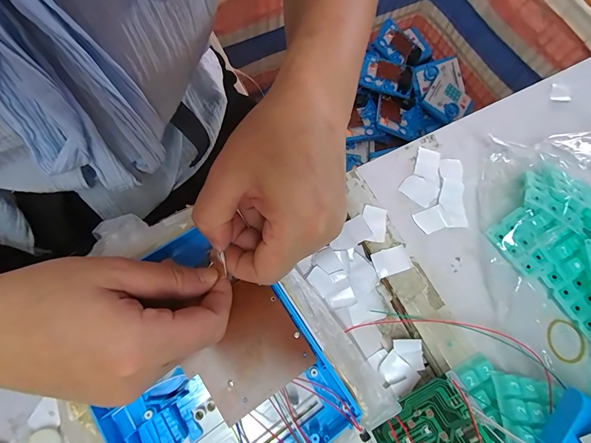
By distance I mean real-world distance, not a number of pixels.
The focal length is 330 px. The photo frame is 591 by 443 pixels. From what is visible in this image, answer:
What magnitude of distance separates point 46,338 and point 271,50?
96.7cm

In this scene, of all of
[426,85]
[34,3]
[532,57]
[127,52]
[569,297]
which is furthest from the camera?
[426,85]

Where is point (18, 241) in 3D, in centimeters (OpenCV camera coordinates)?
(-25.0, 1.8, 29.5)

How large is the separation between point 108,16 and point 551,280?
354mm

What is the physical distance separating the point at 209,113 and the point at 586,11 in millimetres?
908

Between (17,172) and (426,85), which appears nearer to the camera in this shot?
(17,172)

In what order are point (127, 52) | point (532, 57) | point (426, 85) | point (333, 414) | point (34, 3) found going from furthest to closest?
point (426, 85), point (532, 57), point (333, 414), point (127, 52), point (34, 3)

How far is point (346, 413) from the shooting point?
208 mm

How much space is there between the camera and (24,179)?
23.4cm

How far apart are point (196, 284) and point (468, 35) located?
116.9cm

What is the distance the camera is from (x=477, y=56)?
101.2cm

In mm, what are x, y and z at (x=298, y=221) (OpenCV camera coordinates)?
(2, 0, 165)

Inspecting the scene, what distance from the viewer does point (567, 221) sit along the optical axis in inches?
10.38

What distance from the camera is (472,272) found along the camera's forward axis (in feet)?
0.887

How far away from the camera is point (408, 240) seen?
27.2cm

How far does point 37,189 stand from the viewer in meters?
0.243

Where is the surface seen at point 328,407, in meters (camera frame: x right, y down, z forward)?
(0.021, 0.120, 0.213)

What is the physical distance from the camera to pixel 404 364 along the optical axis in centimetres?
25.3

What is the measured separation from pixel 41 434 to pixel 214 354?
5.28 inches

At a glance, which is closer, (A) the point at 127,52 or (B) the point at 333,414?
(A) the point at 127,52

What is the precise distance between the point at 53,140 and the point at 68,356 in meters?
0.129

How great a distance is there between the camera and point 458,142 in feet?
1.002

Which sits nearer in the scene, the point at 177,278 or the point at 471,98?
the point at 177,278
